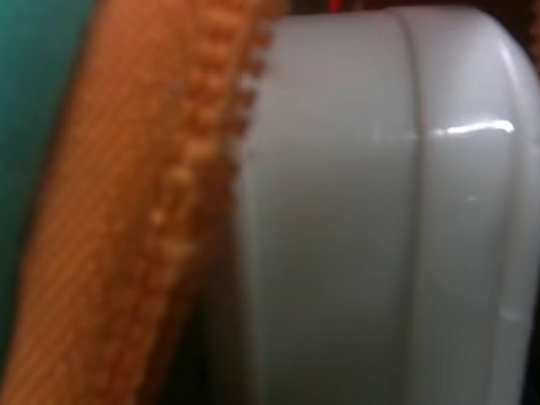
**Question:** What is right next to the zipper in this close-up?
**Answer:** A smooth, pale plastic-looking object is just to the right of the zipper.

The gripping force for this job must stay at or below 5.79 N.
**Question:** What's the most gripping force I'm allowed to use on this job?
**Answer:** 5.79 N

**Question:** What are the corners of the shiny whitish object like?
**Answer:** Rounded

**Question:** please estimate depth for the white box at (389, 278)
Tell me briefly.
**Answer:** About 58 mm.

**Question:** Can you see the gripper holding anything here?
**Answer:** No, no gripper is visible

